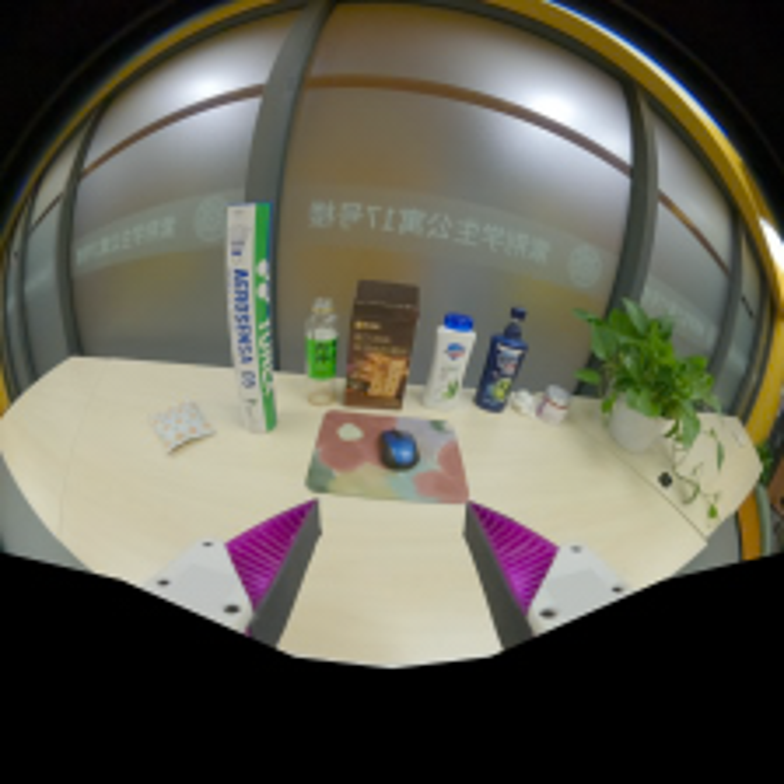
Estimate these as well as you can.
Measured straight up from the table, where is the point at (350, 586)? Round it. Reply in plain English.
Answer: Relative to the table, the height of the point at (350, 586) is 0 cm.
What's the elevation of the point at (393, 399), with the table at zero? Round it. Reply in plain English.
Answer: Relative to the table, the height of the point at (393, 399) is 3 cm.
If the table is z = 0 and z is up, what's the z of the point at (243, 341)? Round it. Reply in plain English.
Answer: Measured up from the table, the point at (243, 341) is at 18 cm.
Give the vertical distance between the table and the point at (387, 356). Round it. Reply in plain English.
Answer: Relative to the table, the height of the point at (387, 356) is 12 cm.
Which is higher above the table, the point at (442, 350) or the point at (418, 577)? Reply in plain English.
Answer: Of the point at (442, 350) and the point at (418, 577), the point at (442, 350) is higher.
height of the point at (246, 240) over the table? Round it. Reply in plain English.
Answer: Measured up from the table, the point at (246, 240) is at 34 cm.
